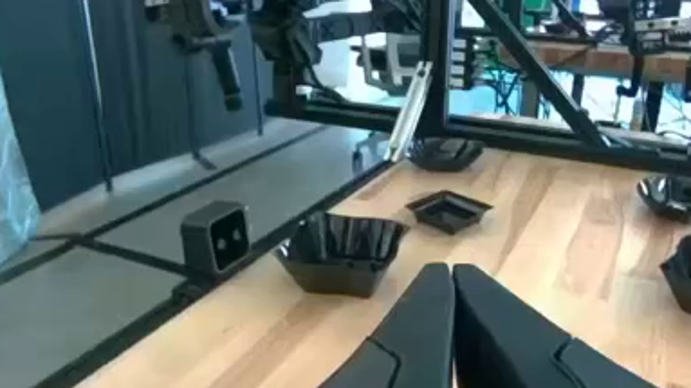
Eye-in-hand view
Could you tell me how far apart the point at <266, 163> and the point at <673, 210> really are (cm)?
289.7
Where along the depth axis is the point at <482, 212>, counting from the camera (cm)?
55.9
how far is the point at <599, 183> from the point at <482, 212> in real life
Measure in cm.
18.3
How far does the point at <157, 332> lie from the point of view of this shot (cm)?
40.6
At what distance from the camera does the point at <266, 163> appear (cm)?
334.3
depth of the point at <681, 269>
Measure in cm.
41.0
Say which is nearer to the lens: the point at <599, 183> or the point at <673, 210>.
point at <673, 210>
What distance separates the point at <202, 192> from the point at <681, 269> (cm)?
271.6
